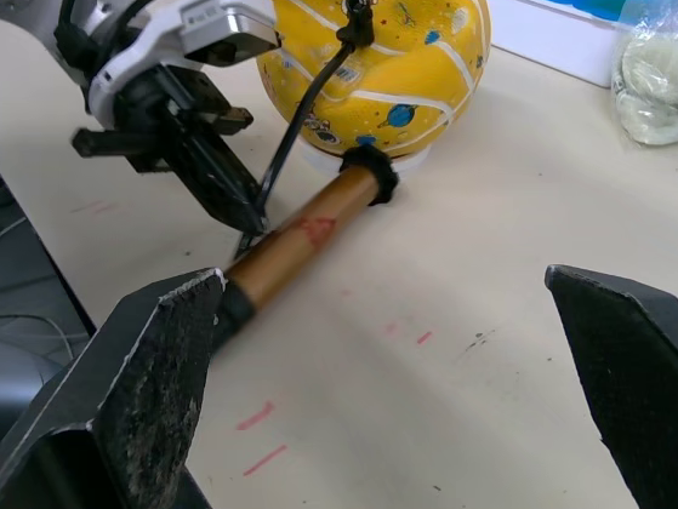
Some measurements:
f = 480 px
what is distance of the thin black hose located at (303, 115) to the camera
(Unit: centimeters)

Depth: 29.5 centimeters.

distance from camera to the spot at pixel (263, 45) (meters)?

Close to 0.256 meters.

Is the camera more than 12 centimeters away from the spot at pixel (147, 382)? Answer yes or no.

No

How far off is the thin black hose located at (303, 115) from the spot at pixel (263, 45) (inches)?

~2.0 inches

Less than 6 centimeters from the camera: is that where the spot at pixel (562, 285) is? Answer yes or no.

No

